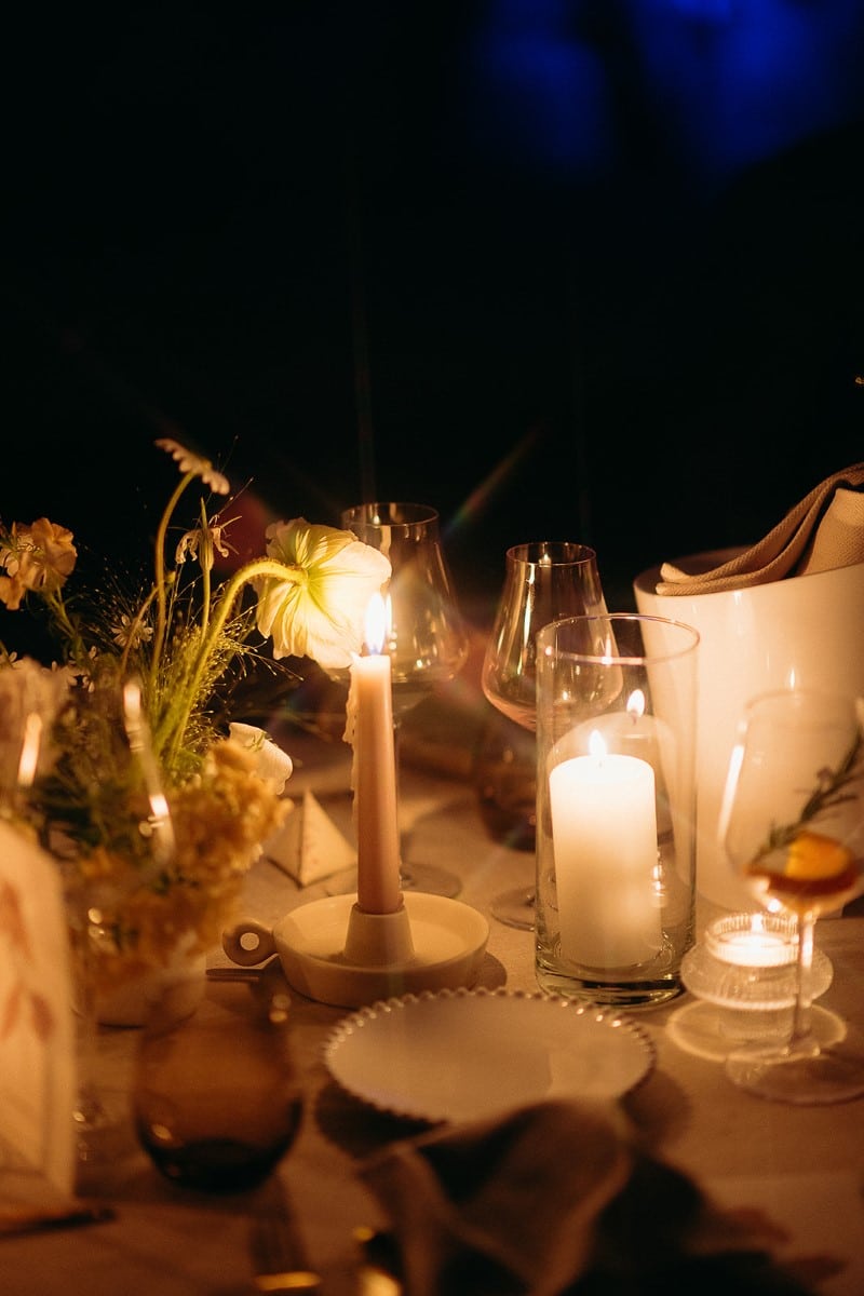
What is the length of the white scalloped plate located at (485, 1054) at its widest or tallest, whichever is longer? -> Around 156 mm.
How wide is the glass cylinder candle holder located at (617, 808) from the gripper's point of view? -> Around 80 mm.
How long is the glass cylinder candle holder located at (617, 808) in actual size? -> Around 199 mm.
